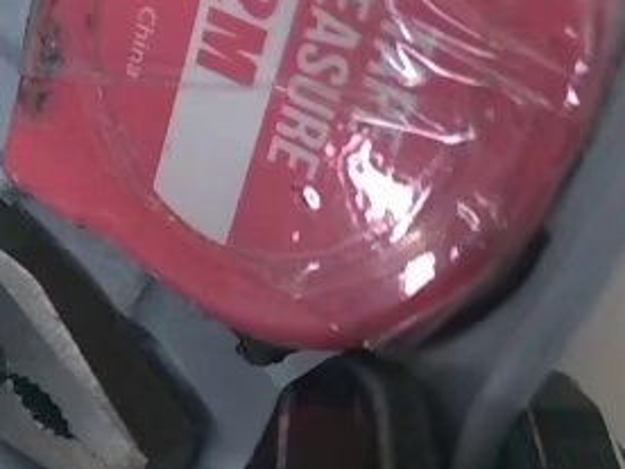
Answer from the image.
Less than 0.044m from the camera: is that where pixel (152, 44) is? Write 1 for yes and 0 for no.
0
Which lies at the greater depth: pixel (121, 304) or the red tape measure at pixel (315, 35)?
pixel (121, 304)
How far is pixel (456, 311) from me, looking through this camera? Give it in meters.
approx. 0.076m
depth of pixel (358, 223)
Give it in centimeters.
approx. 7.5cm
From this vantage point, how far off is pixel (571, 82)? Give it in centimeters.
approx. 6.7cm
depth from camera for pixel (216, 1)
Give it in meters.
approx. 0.079m
